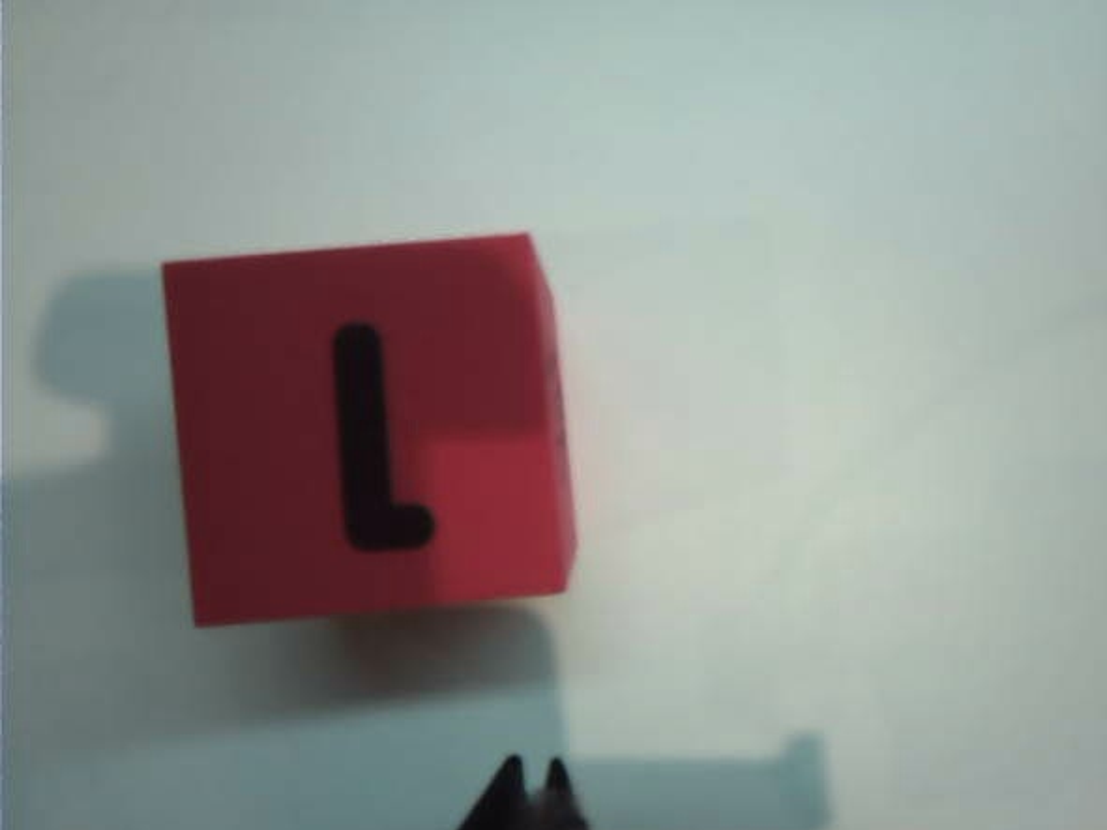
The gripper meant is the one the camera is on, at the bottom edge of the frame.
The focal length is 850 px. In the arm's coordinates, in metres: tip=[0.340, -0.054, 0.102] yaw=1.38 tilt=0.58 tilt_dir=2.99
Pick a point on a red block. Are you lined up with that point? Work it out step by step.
Red block: at (371, 429)
Going straight down, the gripper lands at: (574, 674)
Gap right in the picture: about -0.024 m
Gap up in the picture: about 0.042 m
Picture right, in the arm's axes = (cos(yaw), sin(yaw)) = (cos(1.38), sin(1.38)) = (0.190, 0.982)
Picture up, in the arm's axes = (-sin(yaw), cos(yaw)) = (-0.982, 0.190)
Move = gap right * picture right + gap up * picture up = -0.024 * (0.190, 0.982) + 0.042 * (-0.982, 0.190) = (-0.046, -0.016) m
Target = tip + move = (0.340, -0.054) + (-0.046, -0.016) = (0.294, -0.070) m
Distance to move = sqrt((-0.046)^2 + (-0.016)^2) = 0.049 m
Lined up (within 0.02 m)? 0.049 >= 0.02, so no
